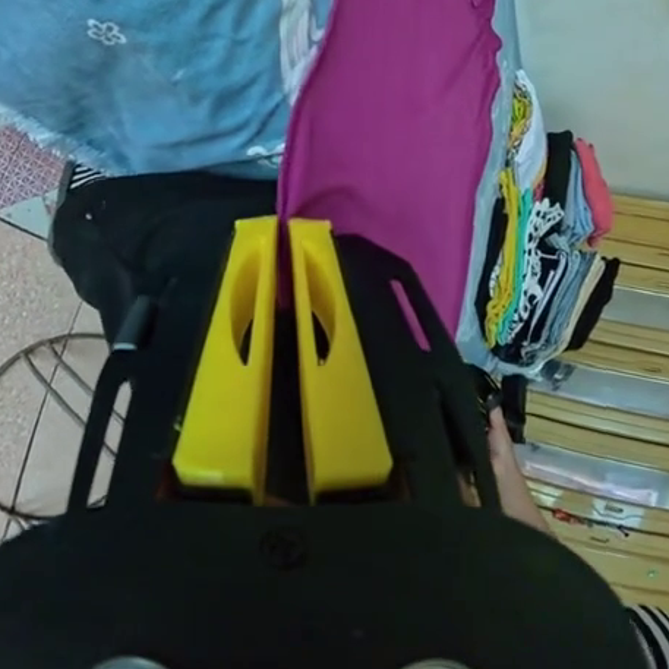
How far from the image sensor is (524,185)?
1438 millimetres

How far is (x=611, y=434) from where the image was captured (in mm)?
2049

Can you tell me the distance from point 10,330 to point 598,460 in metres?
2.658

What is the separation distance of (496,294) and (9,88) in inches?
48.67

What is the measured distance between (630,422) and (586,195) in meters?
1.311

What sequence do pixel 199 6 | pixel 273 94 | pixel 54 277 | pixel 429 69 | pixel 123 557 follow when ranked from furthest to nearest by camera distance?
pixel 54 277 → pixel 429 69 → pixel 273 94 → pixel 199 6 → pixel 123 557

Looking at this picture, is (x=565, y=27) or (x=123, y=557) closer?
(x=123, y=557)

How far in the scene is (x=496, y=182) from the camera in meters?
1.197

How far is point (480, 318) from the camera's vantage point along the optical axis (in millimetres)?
1269

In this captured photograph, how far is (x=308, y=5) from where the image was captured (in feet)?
0.817

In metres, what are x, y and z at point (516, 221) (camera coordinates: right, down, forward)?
(0.588, -0.334, 1.216)

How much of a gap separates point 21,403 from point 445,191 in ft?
3.473

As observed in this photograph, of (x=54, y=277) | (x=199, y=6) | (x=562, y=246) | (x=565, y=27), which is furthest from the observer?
(x=562, y=246)

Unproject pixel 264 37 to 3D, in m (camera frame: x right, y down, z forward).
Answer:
(-0.046, -0.206, 0.233)

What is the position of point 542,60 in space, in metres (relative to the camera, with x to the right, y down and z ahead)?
(0.937, -1.098, 1.374)

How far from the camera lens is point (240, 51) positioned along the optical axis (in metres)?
0.231

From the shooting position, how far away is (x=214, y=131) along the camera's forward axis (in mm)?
303

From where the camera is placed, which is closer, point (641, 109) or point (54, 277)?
point (54, 277)

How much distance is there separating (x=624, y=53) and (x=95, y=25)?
189.6 centimetres

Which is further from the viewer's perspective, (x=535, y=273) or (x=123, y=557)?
(x=535, y=273)

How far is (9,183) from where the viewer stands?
0.625 meters

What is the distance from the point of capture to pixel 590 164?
5.131ft

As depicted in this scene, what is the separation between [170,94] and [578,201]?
1.872m
